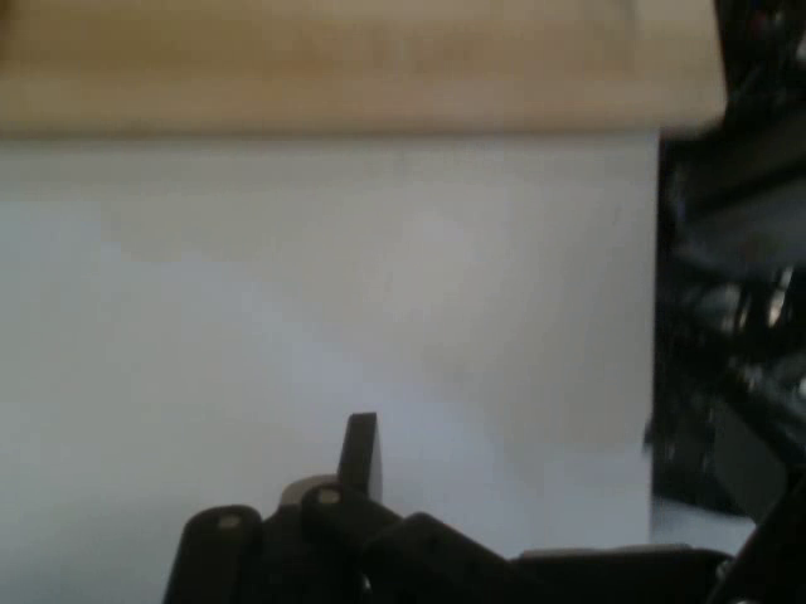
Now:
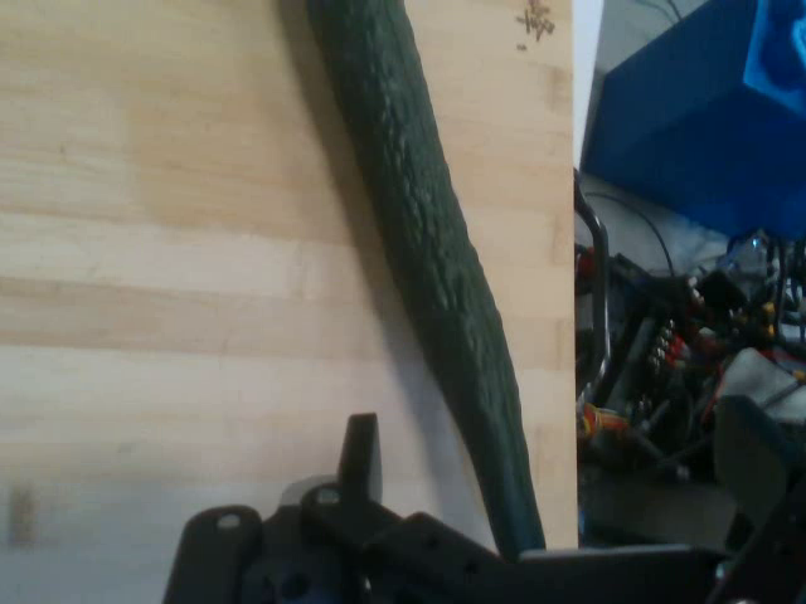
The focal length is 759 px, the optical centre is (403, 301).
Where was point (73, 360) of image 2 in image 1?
out of view
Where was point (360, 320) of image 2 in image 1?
out of view
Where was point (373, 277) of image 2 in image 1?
out of view
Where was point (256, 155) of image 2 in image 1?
out of view
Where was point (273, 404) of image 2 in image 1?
out of view
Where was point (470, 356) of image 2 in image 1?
out of view
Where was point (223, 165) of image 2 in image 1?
out of view
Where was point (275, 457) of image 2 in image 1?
out of view
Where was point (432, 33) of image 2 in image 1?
out of view
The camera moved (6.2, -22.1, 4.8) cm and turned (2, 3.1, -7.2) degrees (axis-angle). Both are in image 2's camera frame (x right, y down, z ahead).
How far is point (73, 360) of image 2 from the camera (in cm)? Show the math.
In image 1: out of view, so can't triangulate
Estimated depth ≈ 28.6 cm
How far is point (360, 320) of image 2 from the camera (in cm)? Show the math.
In image 1: out of view, so can't triangulate
Estimated depth ≈ 32.5 cm
